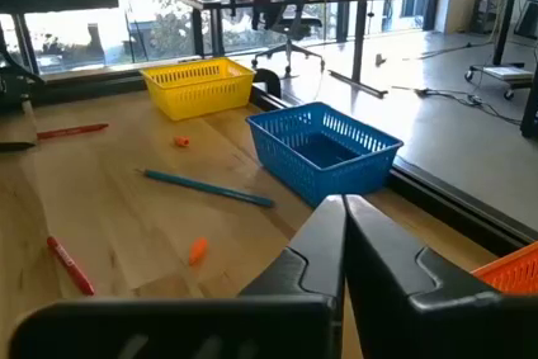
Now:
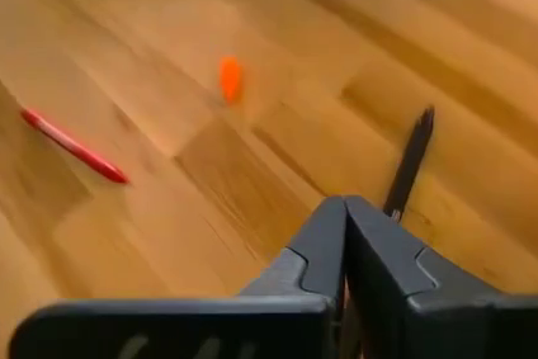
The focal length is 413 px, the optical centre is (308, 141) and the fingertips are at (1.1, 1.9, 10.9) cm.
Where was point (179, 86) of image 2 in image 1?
[162, 250]
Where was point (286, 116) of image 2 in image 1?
[225, 282]
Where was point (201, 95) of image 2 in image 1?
[173, 258]
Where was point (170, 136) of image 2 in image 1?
[139, 276]
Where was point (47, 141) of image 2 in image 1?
[54, 259]
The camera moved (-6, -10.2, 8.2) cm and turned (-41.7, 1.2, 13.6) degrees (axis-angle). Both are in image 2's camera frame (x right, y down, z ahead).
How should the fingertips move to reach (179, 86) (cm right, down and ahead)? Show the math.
Match in image 1: (162, 250)
Lens distortion: small
Without the rotation = (162, 250) rotated by (41.7, -1.2, -13.6) degrees = (137, -28)
Shift in y = -28 - 86 = -114 px
Pixels from centre = -28 - 141 = -169 px
Depth = (focal length * move down - pixels from centre * move ahead) / shift = (413 * (-10.2) - (-169) * 8.2) / (-114) = (-4212.6 - (-1385.8)) / (-114) = -2826.8 / (-114) = 24.8 cm
Right of the camera = (x - centre x) * depth / focal length = (179 - 308) * 24.8 / 413 = -7.7 cm
Down from the camera = (y - centre y) * depth / focal length = (86 - 141) * 24.8 / 413 = -3.3 cm
From the fingertips = (right, down, depth) - fingertips = (-7.7, -3.3, 24.8) - (1.1, 1.9, 10.9) = (-8.8, -5.2, 13.9) cm
Between the fingers? no
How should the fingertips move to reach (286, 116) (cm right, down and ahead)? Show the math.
Match in image 1: (225, 282)
Lens distortion: small
Without the rotation = (225, 282) rotated by (41.7, -1.2, -13.6) degrees = (213, -12)
Shift in y = -12 - 116 = -128 px
Pixels from centre = -12 - 141 = -153 px
Depth = (focal length * move down - pixels from centre * move ahead) / shift = (413 * (-10.2) - (-153) * 8.2) / (-128) = (-4212.6 - (-1254.6)) / (-128) = -2958 / (-128) = 23.1 cm
Right of the camera = (x - centre x) * depth / focal length = (286 - 308) * 23.1 / 413 = -1.2 cm
Down from the camera = (y - centre y) * depth / focal length = (116 - 141) * 23.1 / 413 = -1.4 cm
From the fingertips = (right, down, depth) - fingertips = (-1.2, -1.4, 23.1) - (1.1, 1.9, 10.9) = (-2.3, -3.3, 12.2) cm
Between the fingers? no
